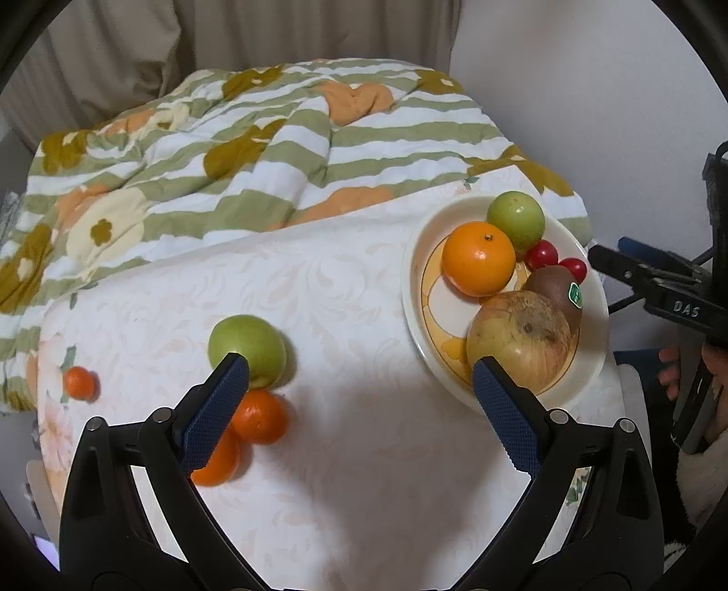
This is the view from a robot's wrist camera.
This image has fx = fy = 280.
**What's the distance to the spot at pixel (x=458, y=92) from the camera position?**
73.3 cm

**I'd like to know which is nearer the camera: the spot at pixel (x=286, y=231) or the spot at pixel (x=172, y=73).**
the spot at pixel (x=286, y=231)

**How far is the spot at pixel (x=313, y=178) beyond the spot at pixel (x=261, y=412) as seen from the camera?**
36.5 cm

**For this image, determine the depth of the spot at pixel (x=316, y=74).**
72.3 cm

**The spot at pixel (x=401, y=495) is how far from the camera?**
14.9 cm

